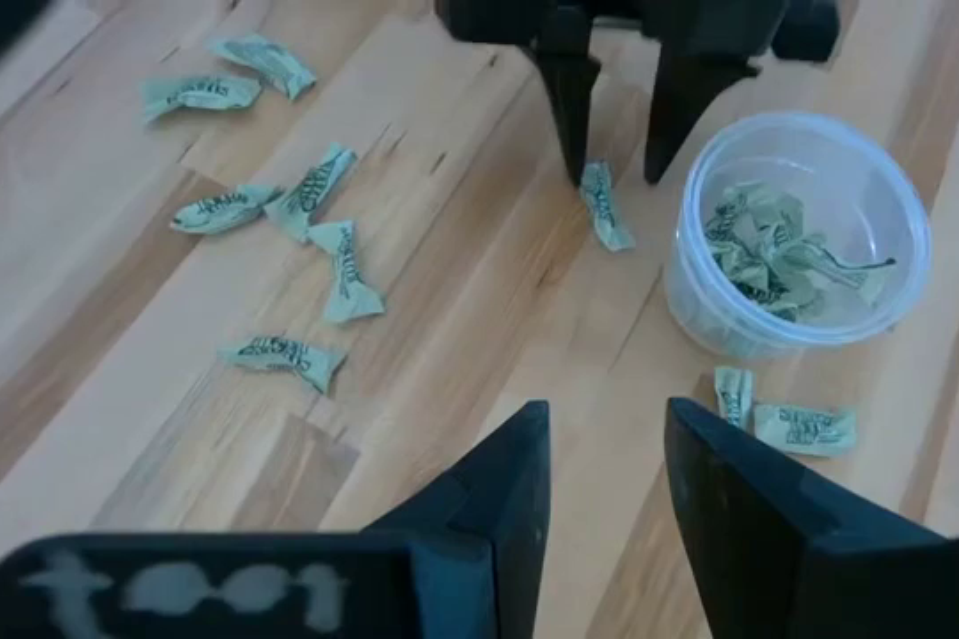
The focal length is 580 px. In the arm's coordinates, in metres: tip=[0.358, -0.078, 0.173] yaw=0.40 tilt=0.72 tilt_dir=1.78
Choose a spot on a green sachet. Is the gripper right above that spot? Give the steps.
Green sachet: pixel (354, 300)
Going straight down, the gripper lands at: (525, 494)
Offset right in the image ≈ -0.087 m
Offset up in the image ≈ 0.091 m
Image right, in the arm's axes = (cos(yaw), sin(yaw)) = (cos(0.40), sin(0.40)) = (0.921, 0.389)
Image up, in the arm's axes = (-sin(yaw), cos(yaw)) = (-0.389, 0.921)
Move = offset right × image right + offset up × image up = -0.087 × (0.921, 0.389) + 0.091 × (-0.389, 0.921) = (-0.116, 0.050) m
Target = tip + move = (0.358, -0.078) + (-0.116, 0.050) = (0.242, -0.028) m
Distance to move = √((-0.116)² + 0.050²) = 0.126 m
Lined up (within 0.02 m)? 0.126 ≥ 0.02, so no
